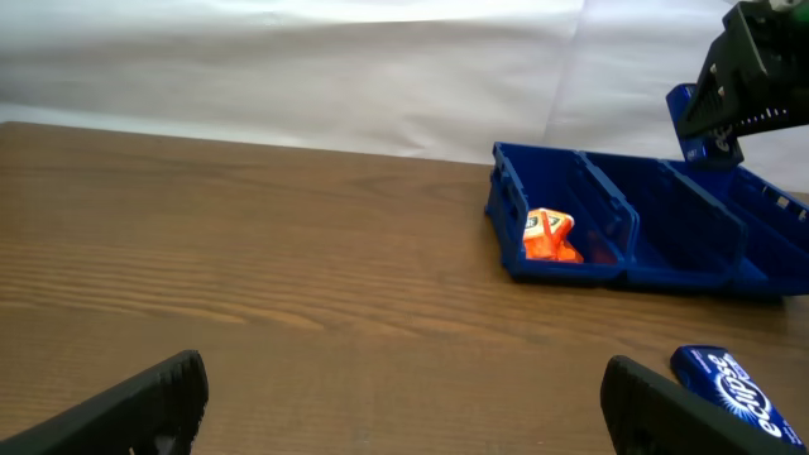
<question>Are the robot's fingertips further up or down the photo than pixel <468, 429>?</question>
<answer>In the photo, the robot's fingertips appear further up.</answer>
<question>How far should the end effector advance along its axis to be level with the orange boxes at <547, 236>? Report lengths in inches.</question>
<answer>11.0in in the pointing direction.</answer>
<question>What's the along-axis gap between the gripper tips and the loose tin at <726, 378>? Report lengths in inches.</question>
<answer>Still 5.9in.</answer>
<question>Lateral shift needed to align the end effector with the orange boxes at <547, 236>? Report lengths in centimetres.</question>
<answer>Something like 12.6cm right.</answer>
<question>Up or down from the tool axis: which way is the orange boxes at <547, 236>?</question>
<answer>Shift down.</answer>
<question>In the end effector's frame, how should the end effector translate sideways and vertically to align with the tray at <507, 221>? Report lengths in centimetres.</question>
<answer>The in-plane displacement from the gripper axis to the tray at <507, 221> amounts to 9.0cm right and 9.9cm down.</answer>
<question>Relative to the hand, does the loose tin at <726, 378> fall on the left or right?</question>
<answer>Should be right.</answer>
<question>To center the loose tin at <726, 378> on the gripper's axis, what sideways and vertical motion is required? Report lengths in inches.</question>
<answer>It's 8.6in right and 5.7in down in the gripper's frame.</answer>
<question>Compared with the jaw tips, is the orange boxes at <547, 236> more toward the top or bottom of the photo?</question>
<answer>The orange boxes at <547, 236> is closer to the top edge than the jaw tips.</answer>
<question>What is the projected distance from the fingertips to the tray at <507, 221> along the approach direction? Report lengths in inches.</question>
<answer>About 11.7in.</answer>
